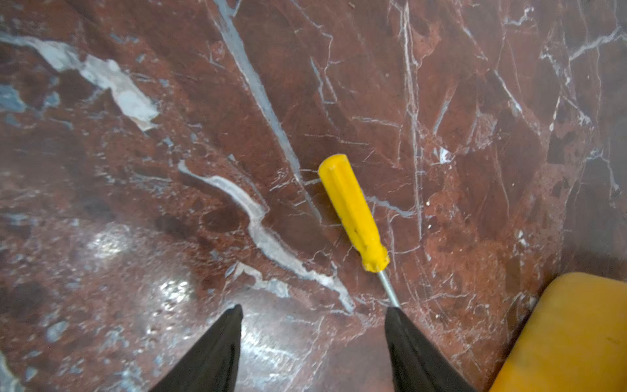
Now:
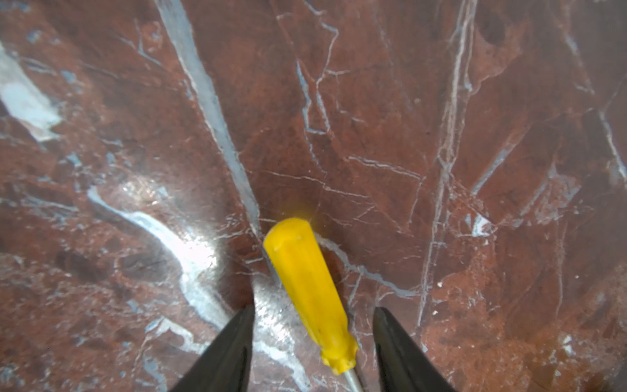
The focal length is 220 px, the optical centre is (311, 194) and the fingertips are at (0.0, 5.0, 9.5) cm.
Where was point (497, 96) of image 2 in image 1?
[433, 67]
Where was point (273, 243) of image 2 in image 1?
[328, 165]
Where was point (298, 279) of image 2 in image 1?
[347, 191]
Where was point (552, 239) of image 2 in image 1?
[490, 159]
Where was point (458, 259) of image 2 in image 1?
[436, 182]
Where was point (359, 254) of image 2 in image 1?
[370, 187]
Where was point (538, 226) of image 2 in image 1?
[479, 151]
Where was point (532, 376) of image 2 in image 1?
[506, 268]
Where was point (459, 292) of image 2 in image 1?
[442, 207]
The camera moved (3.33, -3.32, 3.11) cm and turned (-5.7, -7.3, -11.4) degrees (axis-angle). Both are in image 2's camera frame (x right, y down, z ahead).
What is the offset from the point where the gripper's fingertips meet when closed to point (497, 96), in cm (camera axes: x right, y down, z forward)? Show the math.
In image 1: (433, 67)
Lens distortion: small, but non-square pixels can throw off triangulation
Depth ≈ 9.2 cm
Right of the camera ≈ 7.8 cm
Down from the camera ≈ -3.9 cm
Offset = (right, down, depth) - fingertips = (7.8, -3.9, 9.2) - (0.0, 5.0, 9.5) = (7.8, -8.9, -0.3) cm
Between the fingers? no
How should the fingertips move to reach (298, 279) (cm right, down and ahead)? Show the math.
In image 1: (347, 191)
Lens distortion: small
With the camera's turn undone = (347, 191) rotated by (5.7, 7.3, 11.4) degrees = (379, 179)
Parallax in y = 179 - 279 = -100 px
Pixels from centre = 179 - 194 = -15 px
Depth = (focal length × move down - pixels from centre × move ahead) / parallax = (220 × (-3.32) - (-15) × 3.11) / (-100) = (-730.4 - (-46.65)) / (-100) = -683.75 / (-100) = 6.8 cm
Right of the camera = (x - centre x) × depth / focal length = (298 - 311) × 6.8 / 220 = -0.4 cm
Down from the camera = (y - centre y) × depth / focal length = (279 - 194) × 6.8 / 220 = 2.6 cm
Offset = (right, down, depth) - fingertips = (-0.4, 2.6, 6.8) - (0.0, 5.0, 9.5) = (-0.4, -2.4, -2.7) cm
Between the fingers? no
